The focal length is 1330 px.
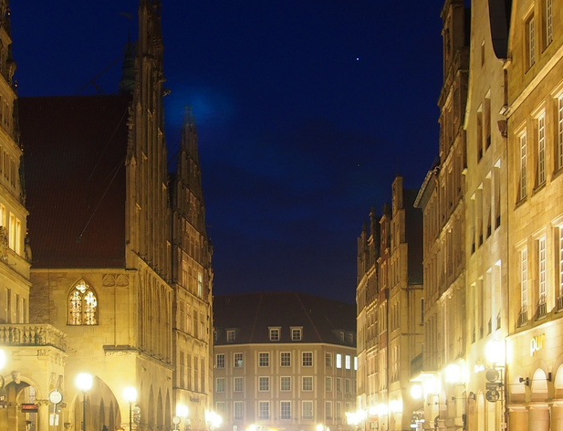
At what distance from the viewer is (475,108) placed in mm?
52442

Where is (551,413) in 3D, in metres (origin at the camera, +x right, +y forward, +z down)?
(7.58, 37.70, 5.56)

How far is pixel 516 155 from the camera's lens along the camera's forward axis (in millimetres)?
44097

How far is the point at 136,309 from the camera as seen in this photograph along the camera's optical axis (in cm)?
7594

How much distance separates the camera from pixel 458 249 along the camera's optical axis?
194 ft

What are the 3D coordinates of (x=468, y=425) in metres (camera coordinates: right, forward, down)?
(7.29, 52.18, 8.22)

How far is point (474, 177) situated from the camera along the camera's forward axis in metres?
53.1

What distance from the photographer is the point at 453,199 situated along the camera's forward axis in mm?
60801

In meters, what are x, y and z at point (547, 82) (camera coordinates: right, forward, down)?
(7.81, 40.04, -3.89)

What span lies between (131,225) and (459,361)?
26.5 meters

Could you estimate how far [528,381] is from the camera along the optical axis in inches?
1570

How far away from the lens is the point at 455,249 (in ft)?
197

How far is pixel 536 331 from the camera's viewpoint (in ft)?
129

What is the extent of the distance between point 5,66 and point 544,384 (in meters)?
29.1
